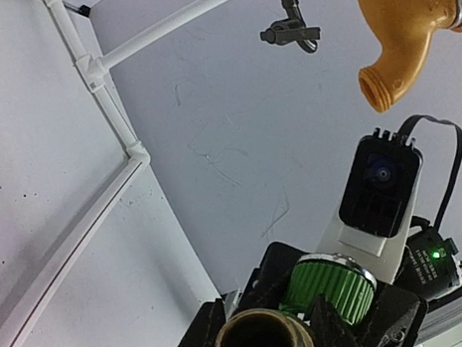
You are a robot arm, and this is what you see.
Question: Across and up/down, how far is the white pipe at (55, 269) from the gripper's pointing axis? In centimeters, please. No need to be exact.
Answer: Go 25 centimeters to the left and 18 centimeters down.

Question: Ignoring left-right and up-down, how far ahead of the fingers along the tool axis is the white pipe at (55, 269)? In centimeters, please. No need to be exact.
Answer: 16 centimeters more.

